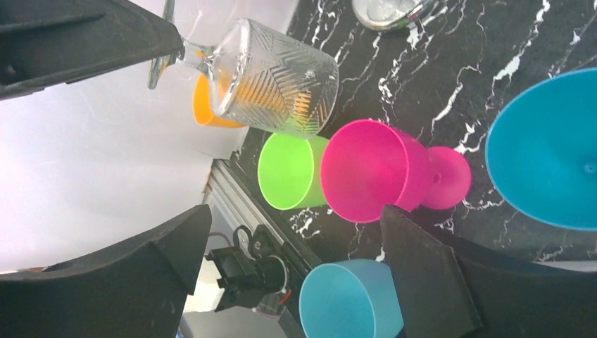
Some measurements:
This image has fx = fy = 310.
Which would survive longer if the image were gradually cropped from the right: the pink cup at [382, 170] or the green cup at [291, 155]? the green cup
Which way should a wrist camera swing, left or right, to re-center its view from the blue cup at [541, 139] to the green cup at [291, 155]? left
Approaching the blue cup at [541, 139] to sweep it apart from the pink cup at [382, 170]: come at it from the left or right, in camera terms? left
